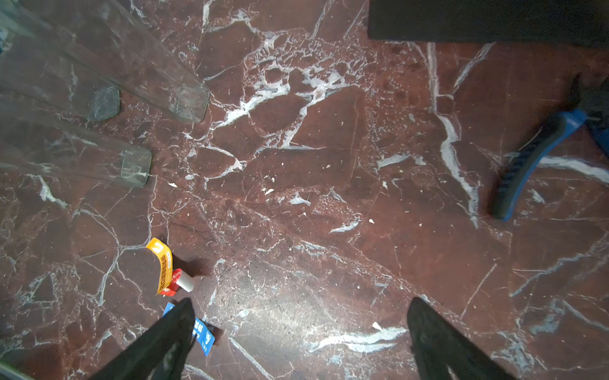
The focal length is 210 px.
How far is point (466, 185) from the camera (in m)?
0.220
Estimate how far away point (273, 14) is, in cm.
29.6
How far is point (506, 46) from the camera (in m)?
0.226
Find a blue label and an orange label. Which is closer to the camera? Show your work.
Blue label: pixel (206, 339), depth: about 25.6 cm
Orange label: pixel (155, 246), depth: about 28.9 cm
Comparison: 25.6 < 28.9
Closer to the camera: blue label
